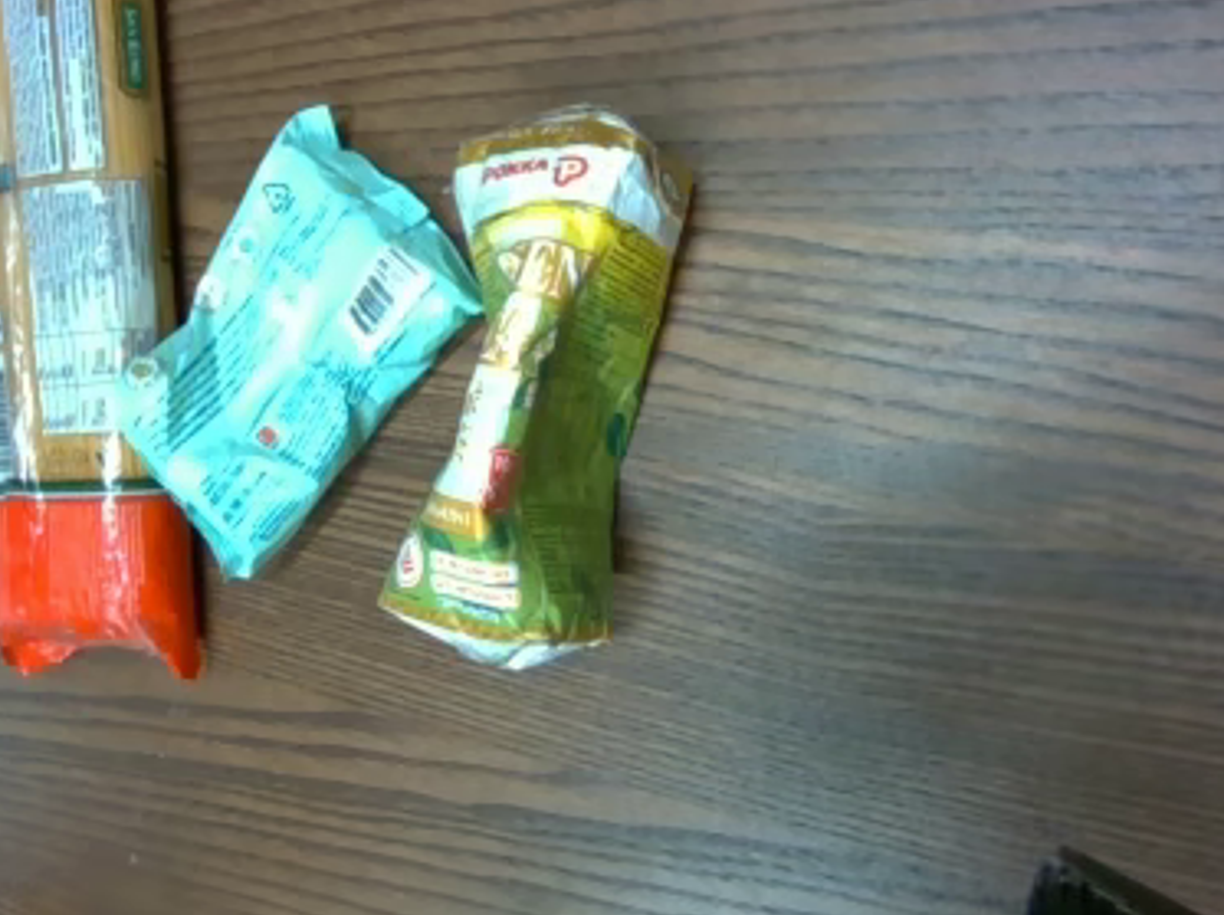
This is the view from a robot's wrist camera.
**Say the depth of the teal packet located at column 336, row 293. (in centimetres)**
Approx. 30.8 centimetres.

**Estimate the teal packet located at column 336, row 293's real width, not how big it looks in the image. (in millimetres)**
Approx. 71 millimetres.

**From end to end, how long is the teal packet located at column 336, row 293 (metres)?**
Approx. 0.113 metres.

